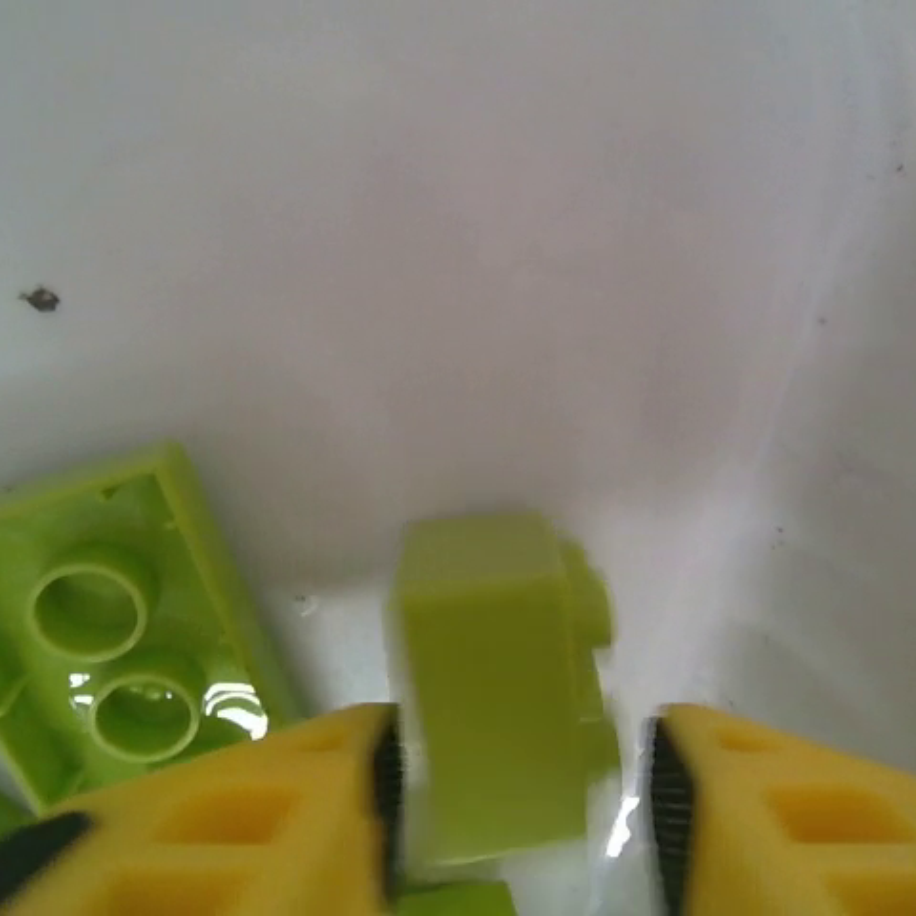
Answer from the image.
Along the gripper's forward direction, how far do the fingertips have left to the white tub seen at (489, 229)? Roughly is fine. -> 1 inch
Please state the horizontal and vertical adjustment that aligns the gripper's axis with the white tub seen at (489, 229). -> left 5 millimetres and up 57 millimetres
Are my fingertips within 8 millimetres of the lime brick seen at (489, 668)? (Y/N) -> N
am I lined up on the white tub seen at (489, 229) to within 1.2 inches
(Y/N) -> N
